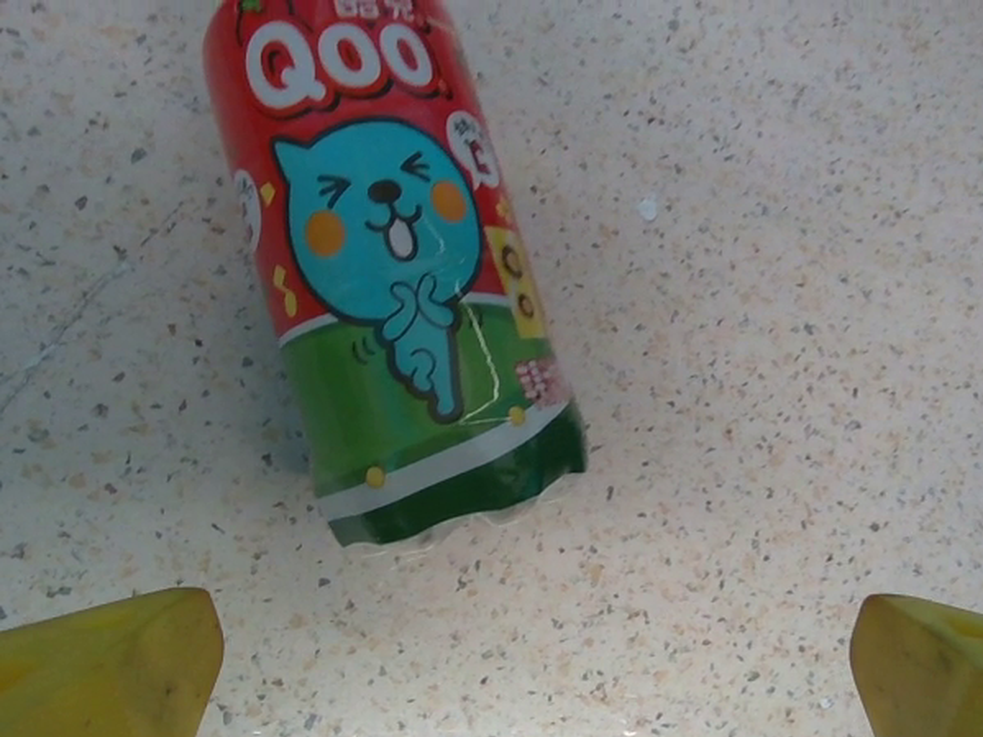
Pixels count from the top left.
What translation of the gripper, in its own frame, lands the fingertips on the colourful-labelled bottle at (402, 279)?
26mm to the left, 36mm up, 52mm forward.
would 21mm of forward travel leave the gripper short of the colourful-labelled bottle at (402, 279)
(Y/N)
Y.
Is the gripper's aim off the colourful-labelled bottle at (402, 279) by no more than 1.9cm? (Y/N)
N.
